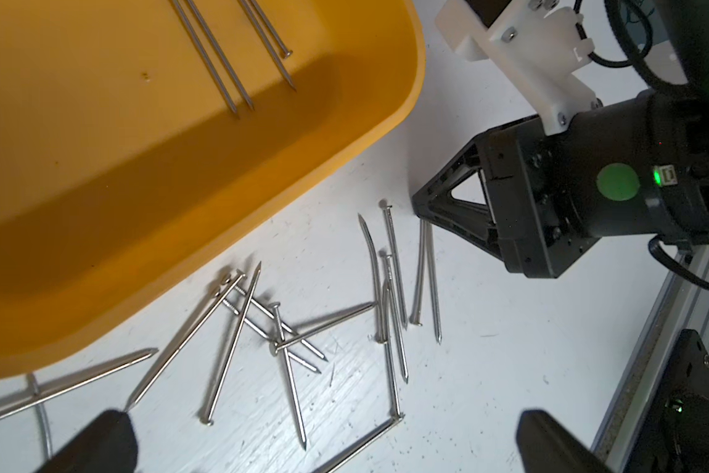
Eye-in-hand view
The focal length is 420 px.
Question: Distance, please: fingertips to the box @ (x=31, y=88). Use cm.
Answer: 18.3

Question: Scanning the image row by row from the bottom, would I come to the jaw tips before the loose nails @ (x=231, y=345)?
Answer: yes

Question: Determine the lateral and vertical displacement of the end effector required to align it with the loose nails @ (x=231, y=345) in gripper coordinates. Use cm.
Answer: left 4.8, down 6.7

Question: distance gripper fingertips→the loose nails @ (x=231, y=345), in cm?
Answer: 12.2

